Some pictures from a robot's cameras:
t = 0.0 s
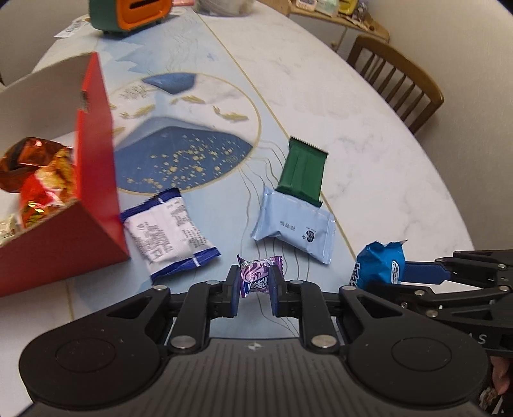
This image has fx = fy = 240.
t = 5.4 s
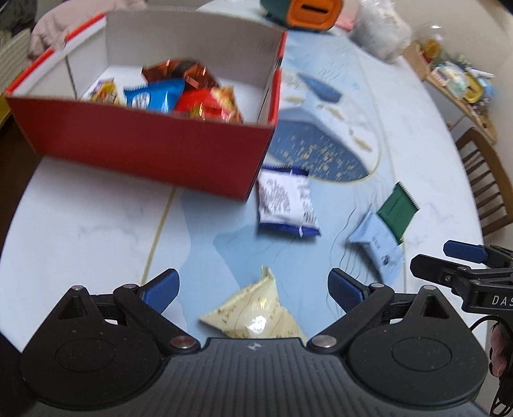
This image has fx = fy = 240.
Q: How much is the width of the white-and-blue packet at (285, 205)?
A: Probably around 2.2 in.
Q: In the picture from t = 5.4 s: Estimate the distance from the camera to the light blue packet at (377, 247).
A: 9.2 in from the camera.
